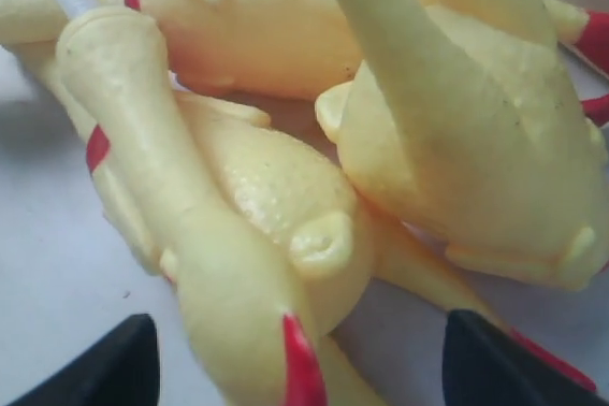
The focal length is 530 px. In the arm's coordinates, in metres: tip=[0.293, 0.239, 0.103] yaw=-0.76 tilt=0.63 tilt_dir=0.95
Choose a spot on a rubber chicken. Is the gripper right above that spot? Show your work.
Rubber chicken: at (256, 32)
Spot straight below the gripper: (300, 349)
Gap right in the image ≈ -0.024 m
Gap up in the image ≈ 0.124 m
Image right, in the arm's axes = (cos(yaw), sin(yaw)) = (cos(-0.76), sin(-0.76)) = (0.725, -0.689)
Image up, in the arm's axes = (-sin(yaw), cos(yaw)) = (0.689, 0.725)
Move = gap right * image right + gap up * image up = -0.024 * (0.725, -0.689) + 0.124 * (0.689, 0.725) = (0.068, 0.106) m
New position = tip + move = (0.293, 0.239) + (0.068, 0.106) = (0.361, 0.345) m
Distance to move = sqrt(0.068^2 + 0.106^2) = 0.126 m
Lined up (within 0.02 m)? 0.126 >= 0.02, so no
